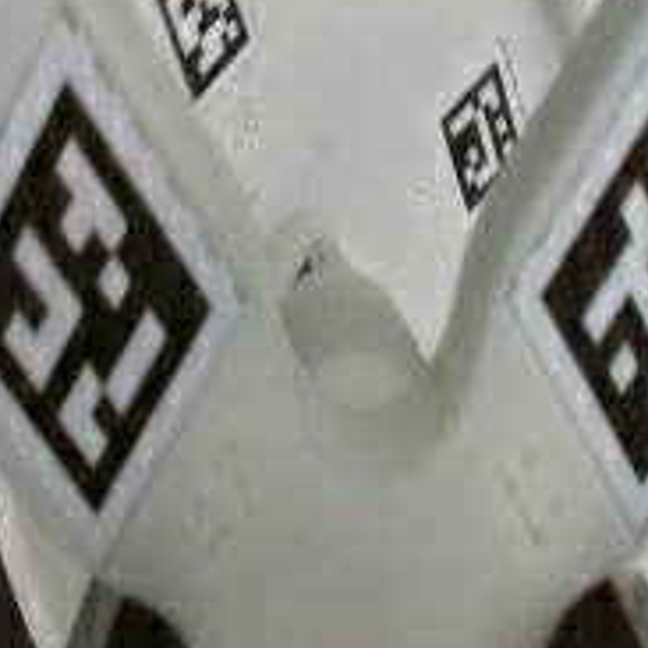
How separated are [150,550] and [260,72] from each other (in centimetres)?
12.4

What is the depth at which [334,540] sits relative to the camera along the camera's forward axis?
61mm

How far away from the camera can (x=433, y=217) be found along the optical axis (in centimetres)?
18.0

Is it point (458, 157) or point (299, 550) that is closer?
point (299, 550)

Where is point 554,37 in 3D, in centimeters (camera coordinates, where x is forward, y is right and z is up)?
(17.4, 7.2, 5.0)

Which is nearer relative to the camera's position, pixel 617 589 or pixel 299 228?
pixel 617 589

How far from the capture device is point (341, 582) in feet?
0.203

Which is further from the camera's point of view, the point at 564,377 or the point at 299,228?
the point at 299,228

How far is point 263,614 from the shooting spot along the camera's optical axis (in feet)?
0.205

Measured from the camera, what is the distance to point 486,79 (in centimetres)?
17.5

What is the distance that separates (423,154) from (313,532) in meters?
0.128

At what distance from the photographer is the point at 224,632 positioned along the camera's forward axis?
63 millimetres

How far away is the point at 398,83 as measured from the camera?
0.570 feet

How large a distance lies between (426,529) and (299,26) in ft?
0.418

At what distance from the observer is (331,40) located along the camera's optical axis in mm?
171

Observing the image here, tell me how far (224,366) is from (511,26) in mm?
147

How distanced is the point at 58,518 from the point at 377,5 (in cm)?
13.7

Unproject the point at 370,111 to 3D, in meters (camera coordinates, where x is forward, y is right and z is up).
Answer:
(0.174, 0.014, 0.037)

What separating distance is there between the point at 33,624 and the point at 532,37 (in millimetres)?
191

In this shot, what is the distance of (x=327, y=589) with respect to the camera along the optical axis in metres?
0.062

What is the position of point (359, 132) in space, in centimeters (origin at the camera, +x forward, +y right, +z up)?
(17.5, 1.1, 3.4)
